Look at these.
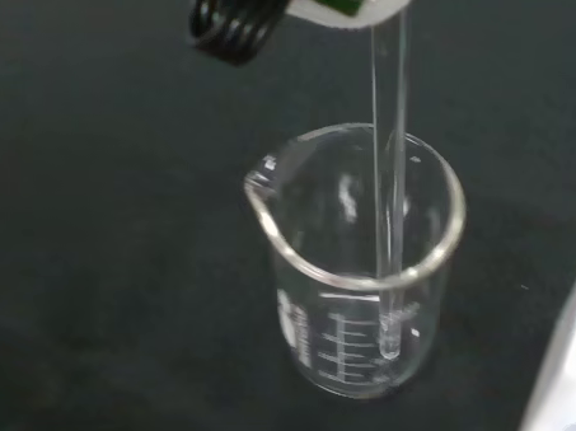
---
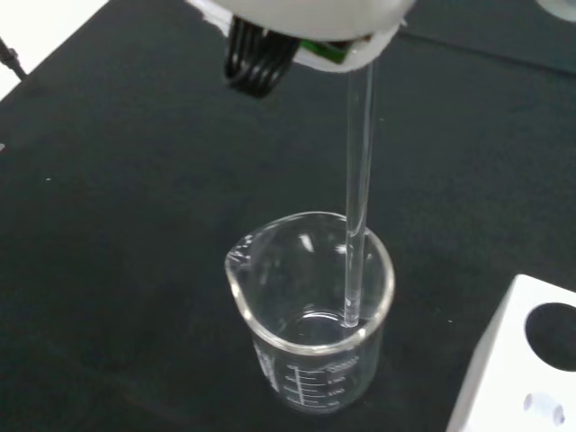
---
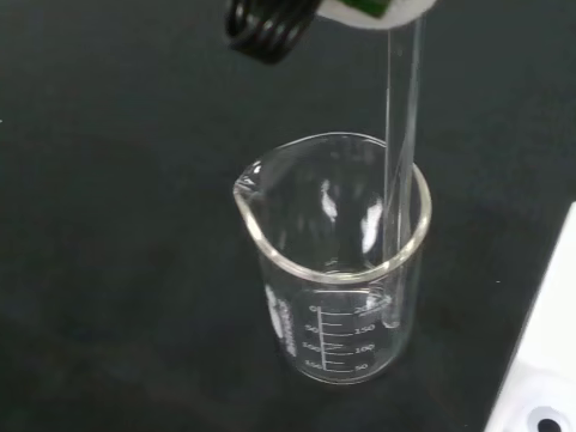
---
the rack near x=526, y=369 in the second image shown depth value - 217 millimeters
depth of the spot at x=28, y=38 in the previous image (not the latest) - 1102 millimeters
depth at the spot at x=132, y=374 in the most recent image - 339 millimeters
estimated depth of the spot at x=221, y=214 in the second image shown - 378 millimeters
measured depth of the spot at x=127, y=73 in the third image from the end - 444 millimeters
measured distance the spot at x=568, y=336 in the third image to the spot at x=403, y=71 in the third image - 240 millimeters
